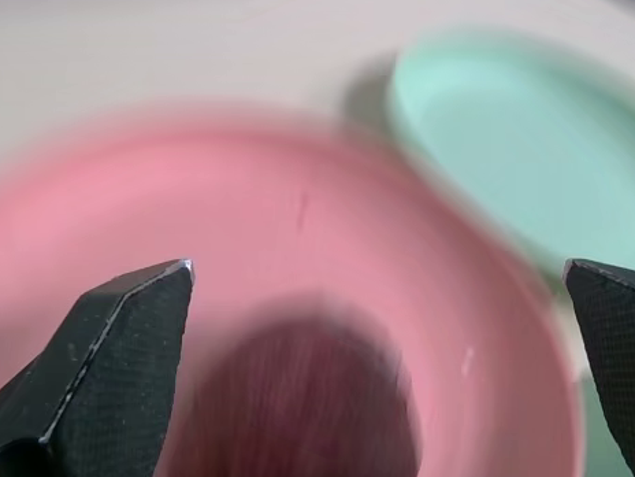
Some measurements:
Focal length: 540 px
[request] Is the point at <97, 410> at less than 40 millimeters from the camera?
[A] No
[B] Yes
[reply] A
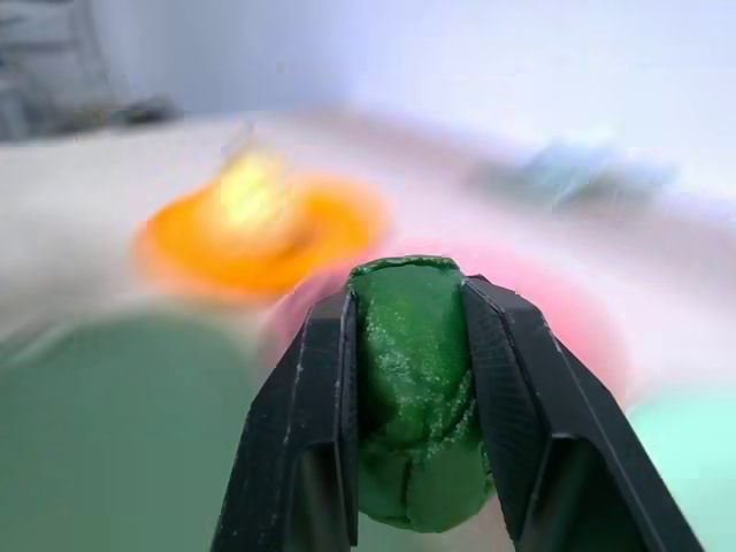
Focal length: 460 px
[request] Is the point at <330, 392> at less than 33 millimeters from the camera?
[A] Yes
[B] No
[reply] B
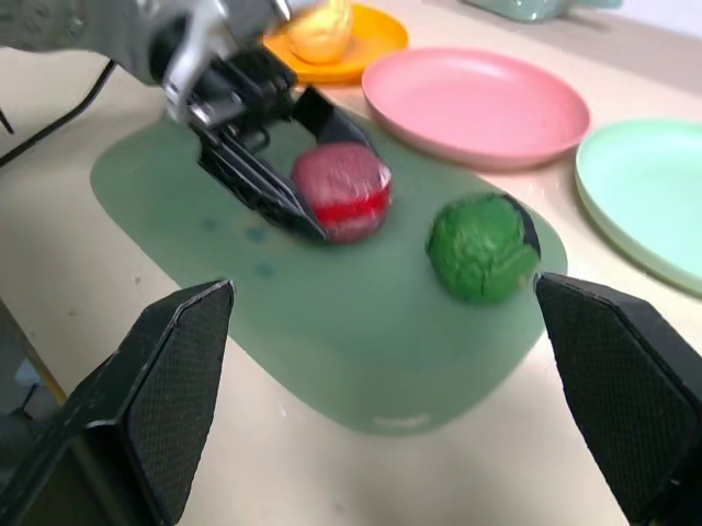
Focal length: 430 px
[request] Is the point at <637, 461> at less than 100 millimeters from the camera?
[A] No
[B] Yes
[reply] B
